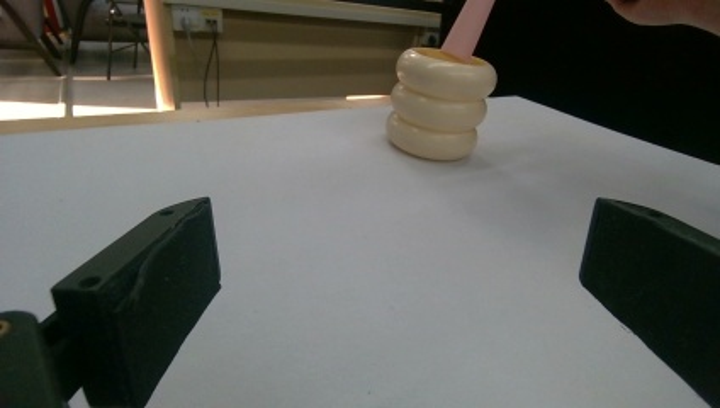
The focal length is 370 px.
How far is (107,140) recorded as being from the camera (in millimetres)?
338

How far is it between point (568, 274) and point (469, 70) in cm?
20.6

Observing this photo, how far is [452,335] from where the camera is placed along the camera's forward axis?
199 millimetres

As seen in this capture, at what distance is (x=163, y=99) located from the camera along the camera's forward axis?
165.5 centimetres

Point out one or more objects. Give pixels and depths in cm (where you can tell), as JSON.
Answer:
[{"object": "holder", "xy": [440, 102], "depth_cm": 36.5}, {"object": "pink handle", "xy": [466, 28]}]

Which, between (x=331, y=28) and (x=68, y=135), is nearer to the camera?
(x=68, y=135)

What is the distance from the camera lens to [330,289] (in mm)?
216

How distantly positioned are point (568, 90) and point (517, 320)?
830 mm

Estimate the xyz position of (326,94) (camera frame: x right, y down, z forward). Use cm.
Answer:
(-15.6, -51.6, 172.7)

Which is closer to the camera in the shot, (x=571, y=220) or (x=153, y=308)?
(x=153, y=308)

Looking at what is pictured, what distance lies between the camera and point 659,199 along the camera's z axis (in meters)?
0.392

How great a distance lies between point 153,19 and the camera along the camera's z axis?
144.5 cm

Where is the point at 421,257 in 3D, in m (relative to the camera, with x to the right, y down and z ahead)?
(0.042, 0.036, 0.254)

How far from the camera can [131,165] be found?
1.001 feet

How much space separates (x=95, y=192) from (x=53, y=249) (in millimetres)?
65

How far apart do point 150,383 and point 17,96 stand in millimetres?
2977

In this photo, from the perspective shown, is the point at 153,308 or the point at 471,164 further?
the point at 471,164

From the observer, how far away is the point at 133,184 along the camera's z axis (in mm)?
281
